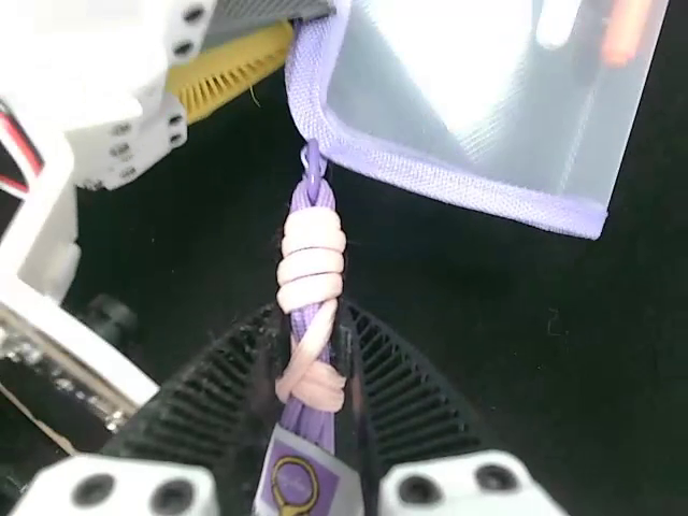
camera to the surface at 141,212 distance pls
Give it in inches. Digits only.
8.8

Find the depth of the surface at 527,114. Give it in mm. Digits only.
219

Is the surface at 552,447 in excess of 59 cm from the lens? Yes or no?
No.

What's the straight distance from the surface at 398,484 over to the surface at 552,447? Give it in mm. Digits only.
227

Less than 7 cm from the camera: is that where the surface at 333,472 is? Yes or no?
No.

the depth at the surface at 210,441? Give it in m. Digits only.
0.088

